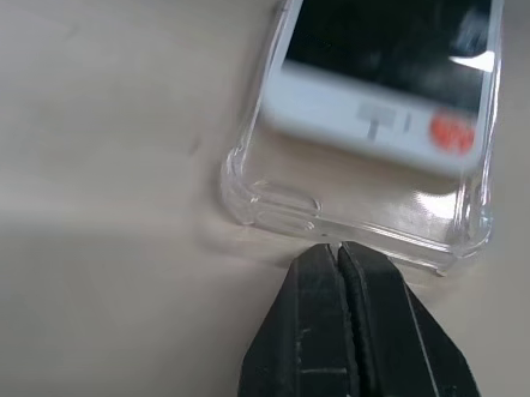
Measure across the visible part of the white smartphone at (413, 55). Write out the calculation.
True size ≈ 5.8 cm
Edge pixels: (279, 38), (496, 67)
Size in the image = √((496 − 279)² + (67 − 38)²) = 219 px
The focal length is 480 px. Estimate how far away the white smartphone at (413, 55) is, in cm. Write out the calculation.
Distance = focal length × true size / size in the image = 480 × 5.8 / 219 = 12.7 cm
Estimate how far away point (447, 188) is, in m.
0.112
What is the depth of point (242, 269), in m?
0.101
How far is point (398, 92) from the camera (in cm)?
11.6
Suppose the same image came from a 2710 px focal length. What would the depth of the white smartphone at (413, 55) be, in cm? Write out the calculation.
Distance = focal length × true size / size in the image = 2710 × 5.8 / 219 = 71.8 cm
